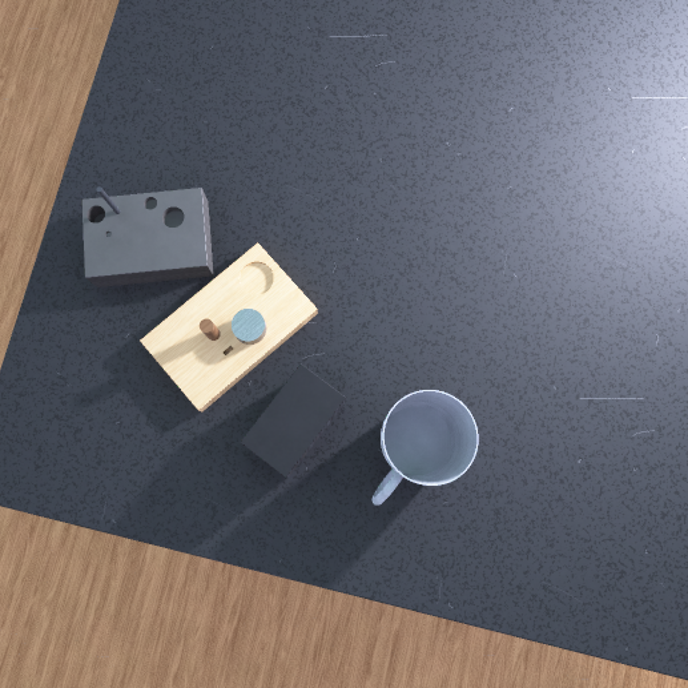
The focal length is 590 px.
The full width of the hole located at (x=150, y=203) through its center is 16 millimeters.
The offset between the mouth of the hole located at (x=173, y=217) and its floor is 11 millimeters.
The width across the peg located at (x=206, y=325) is 16 millimeters.
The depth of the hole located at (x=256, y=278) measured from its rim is 5 millimeters.
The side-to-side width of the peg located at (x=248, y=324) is 38 millimeters.
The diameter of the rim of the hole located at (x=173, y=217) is 26 millimeters.
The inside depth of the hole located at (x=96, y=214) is 23 millimeters.
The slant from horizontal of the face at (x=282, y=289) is 0 deg.
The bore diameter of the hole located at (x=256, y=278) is 41 millimeters.
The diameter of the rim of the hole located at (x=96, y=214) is 22 millimeters.
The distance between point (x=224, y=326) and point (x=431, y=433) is 273 millimeters.
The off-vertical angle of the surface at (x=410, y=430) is 90 deg.
